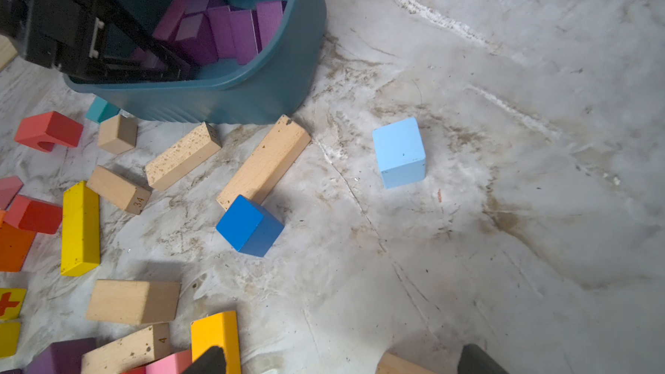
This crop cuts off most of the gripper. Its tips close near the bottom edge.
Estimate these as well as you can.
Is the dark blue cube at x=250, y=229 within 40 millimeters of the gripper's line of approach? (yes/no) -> no
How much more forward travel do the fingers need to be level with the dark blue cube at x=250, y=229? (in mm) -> 89 millimeters
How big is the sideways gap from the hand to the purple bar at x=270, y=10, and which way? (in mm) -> left by 71 millimeters
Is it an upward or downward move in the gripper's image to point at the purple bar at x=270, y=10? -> up
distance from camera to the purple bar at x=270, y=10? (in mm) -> 235 millimeters
